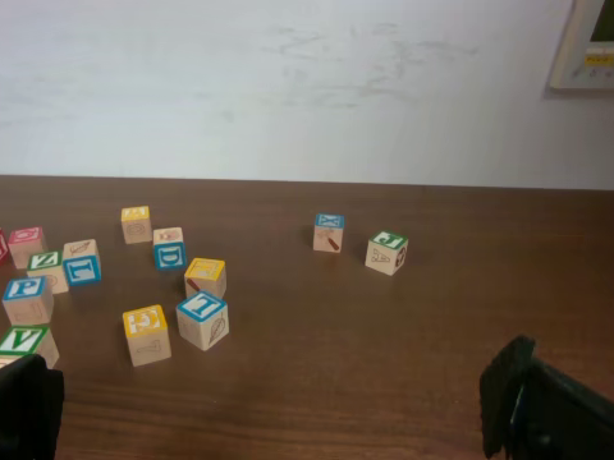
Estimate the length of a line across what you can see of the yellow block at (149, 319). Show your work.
True size ≈ 3.0 cm
Edge pixels: (125, 325), (163, 316)
Size in pixels = √((163 - 125)² + (325 - 316)²) = 39 px
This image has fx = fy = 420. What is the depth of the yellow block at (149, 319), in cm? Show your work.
Distance from the camera = focal length × true size / size in pixels = 420 × 3.0 / 39 = 32.3 cm
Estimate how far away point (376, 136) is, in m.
0.60
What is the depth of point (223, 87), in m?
0.58
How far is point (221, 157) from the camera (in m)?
0.63
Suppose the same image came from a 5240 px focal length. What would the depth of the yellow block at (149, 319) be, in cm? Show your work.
Distance from the camera = focal length × true size / size in pixels = 5240 × 3.0 / 39 = 403.1 cm
